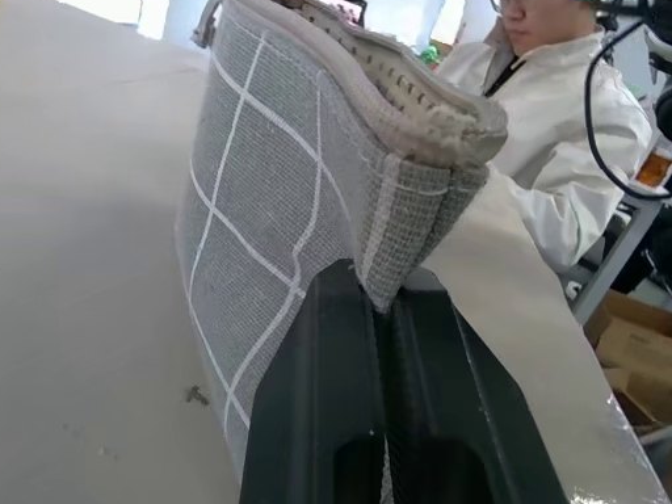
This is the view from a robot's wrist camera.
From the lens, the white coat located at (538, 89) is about 95.2 cm away.
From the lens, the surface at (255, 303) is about 14.3 cm away.
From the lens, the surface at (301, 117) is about 12.6 cm away.
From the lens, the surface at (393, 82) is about 10.2 cm away.
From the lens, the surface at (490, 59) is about 106.3 cm away.
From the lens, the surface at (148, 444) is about 14.2 cm away.
